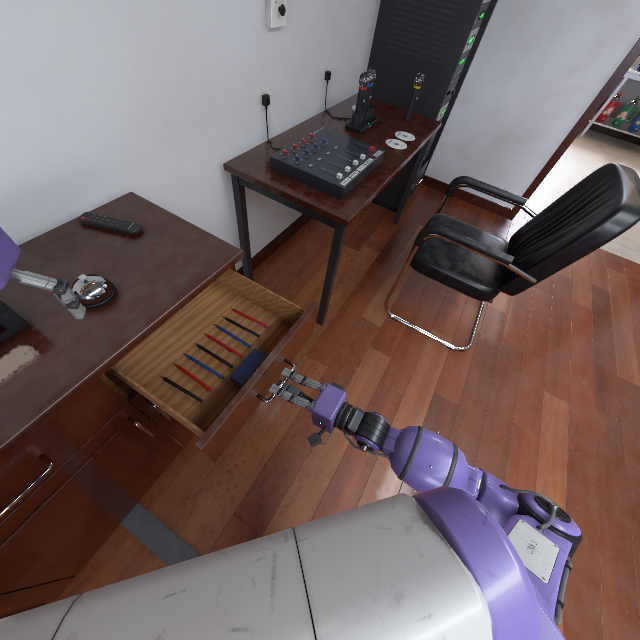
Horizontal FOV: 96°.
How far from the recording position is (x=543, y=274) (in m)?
1.21

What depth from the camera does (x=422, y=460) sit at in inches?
22.28

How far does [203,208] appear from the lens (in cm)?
128.9

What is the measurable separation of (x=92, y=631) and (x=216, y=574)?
52 millimetres

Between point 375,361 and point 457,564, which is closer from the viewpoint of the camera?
point 457,564

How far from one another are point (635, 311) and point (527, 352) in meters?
1.17

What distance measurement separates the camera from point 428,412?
1.50 m

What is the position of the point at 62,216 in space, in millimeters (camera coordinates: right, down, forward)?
(-748, -301, 832)

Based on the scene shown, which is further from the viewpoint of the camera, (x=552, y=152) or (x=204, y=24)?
(x=552, y=152)

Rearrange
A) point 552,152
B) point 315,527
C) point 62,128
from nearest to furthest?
1. point 315,527
2. point 62,128
3. point 552,152

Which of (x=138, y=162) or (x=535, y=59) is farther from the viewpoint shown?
(x=535, y=59)

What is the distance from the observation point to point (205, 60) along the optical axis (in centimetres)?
97.5

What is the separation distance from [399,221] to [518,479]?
1.97m

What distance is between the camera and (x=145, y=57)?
2.693 ft

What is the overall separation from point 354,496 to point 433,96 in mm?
2363

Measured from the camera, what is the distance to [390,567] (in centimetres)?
14.2

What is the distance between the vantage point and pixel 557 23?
1.84 m

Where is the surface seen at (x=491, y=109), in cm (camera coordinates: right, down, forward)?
(135.7, -166.6, 226.7)

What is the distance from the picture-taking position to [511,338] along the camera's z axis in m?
1.86

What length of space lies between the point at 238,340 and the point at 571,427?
182.0 cm

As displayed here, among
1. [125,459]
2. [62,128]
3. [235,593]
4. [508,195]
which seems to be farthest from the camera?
[508,195]

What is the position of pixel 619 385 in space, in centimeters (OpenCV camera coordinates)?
(182.7, 40.0, 174.8)

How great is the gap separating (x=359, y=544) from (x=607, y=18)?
3035 millimetres
